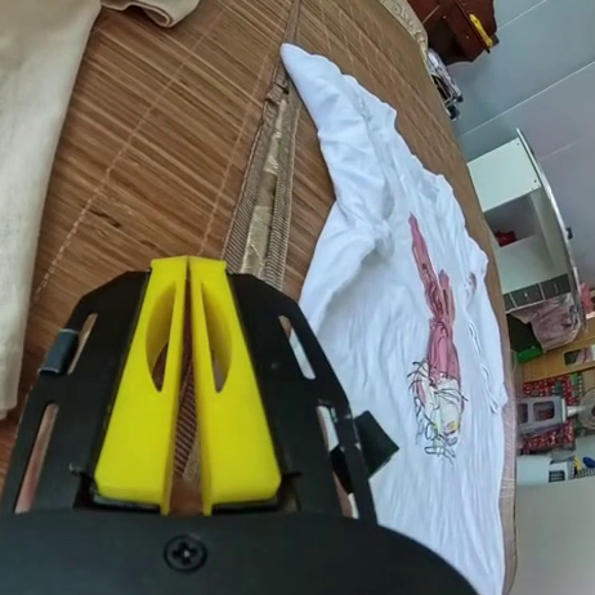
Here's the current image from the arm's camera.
Pixel (377, 9) is at a depth of 1393 mm.
The range from the camera to pixel (236, 304) is 102 mm.
The estimated depth of pixel (240, 164) from the camera is 283 mm.
As for pixel (247, 308) and pixel (415, 314), the farther away is pixel (415, 314).
The distance from the camera to pixel (305, 232) is 323 mm.
